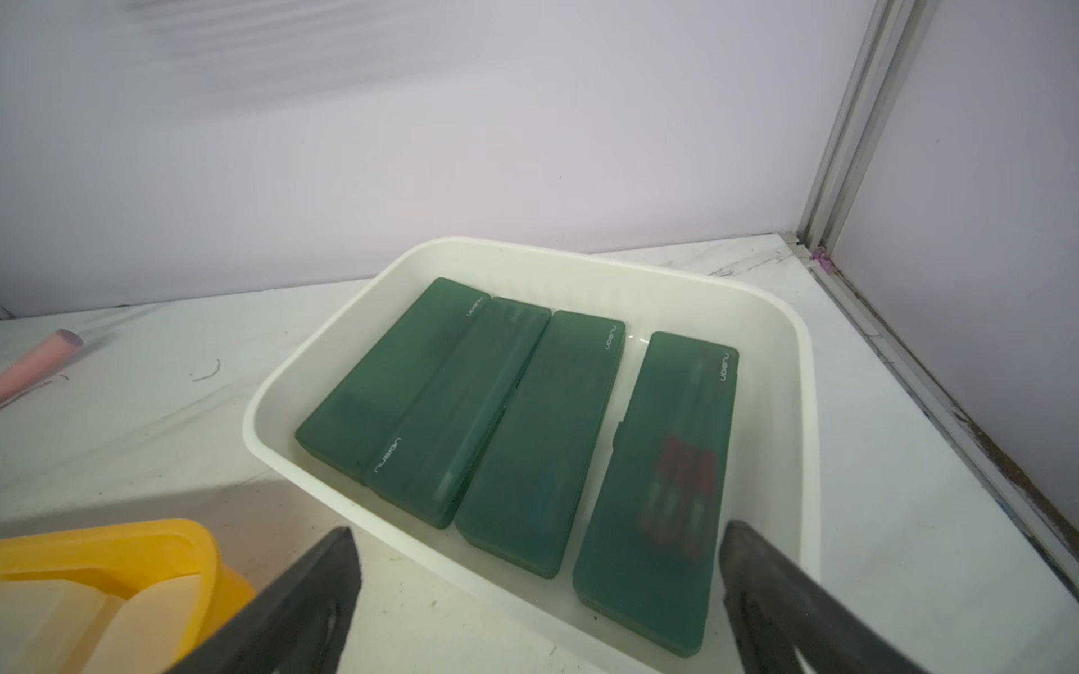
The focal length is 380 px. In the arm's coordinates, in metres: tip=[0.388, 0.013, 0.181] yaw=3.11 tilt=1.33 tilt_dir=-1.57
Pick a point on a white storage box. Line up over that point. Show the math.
White storage box: at (713, 310)
Where the gripper would land: (563, 648)
Gap right in the picture ≈ 0.132 m
Gap up in the picture ≈ 0.205 m
Picture right, in the arm's axes = (cos(yaw), sin(yaw)) = (cos(3.11), sin(3.11)) = (-1.000, 0.032)
Picture up, in the arm's axes = (-sin(yaw), cos(yaw)) = (-0.032, -1.000)
Move = gap right × picture right + gap up × picture up = 0.132 × (-1.000, 0.032) + 0.205 × (-0.032, -1.000) = (-0.139, -0.201) m
Goal = tip + move = (0.388, 0.013) + (-0.139, -0.201) = (0.249, -0.188) m
Distance to move = √((-0.139)² + (-0.201)²) = 0.244 m
Already lined up (within 0.02 m)? 0.244 ≥ 0.02, so no
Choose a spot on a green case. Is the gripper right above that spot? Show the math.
Green case: at (518, 506)
Where the gripper would land: (563, 648)
Gap right in the picture ≈ -0.027 m
Gap up in the picture ≈ 0.076 m
Picture right, in the arm's axes = (cos(yaw), sin(yaw)) = (cos(3.11), sin(3.11)) = (-1.000, 0.032)
Picture up, in the arm's axes = (-sin(yaw), cos(yaw)) = (-0.032, -1.000)
Move = gap right × picture right + gap up × picture up = -0.027 × (-1.000, 0.032) + 0.076 × (-0.032, -1.000) = (0.025, -0.077) m
Goal = tip + move = (0.388, 0.013) + (0.025, -0.077) = (0.413, -0.064) m
Distance to move = √(0.025² + (-0.077)²) = 0.081 m
Lined up (within 0.02 m)? 0.081 ≥ 0.02, so no
